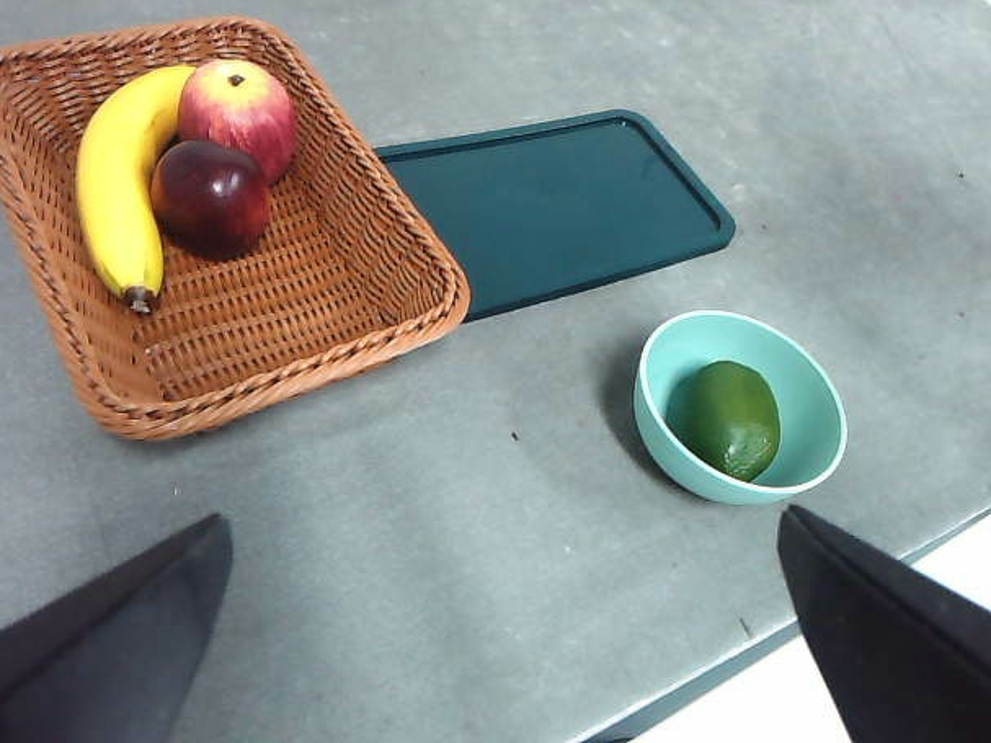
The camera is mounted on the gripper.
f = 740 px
EE-frame delta to the red-orange apple at x=237, y=110 (centimeters): left 15.8, up 5.1, forward 34.7
fingertip distance (the dark maroon fruit at x=211, y=196) (centimeters): 34.5
gripper lateral delta to the bowl at x=810, y=458 (centimeters): right 16.8
the bowl at x=810, y=458 forward offset from the fingertips along the approach axis (centimeters): 26.5
the avocado at x=725, y=418 side-to-side offset relative to the gripper (centimeters): right 12.1
the banana at x=118, y=173 left-right offset relative to the gripper (centimeters): left 21.6
the avocado at x=725, y=418 forward separation from the jaw tips along the approach axis (centimeters): 27.2
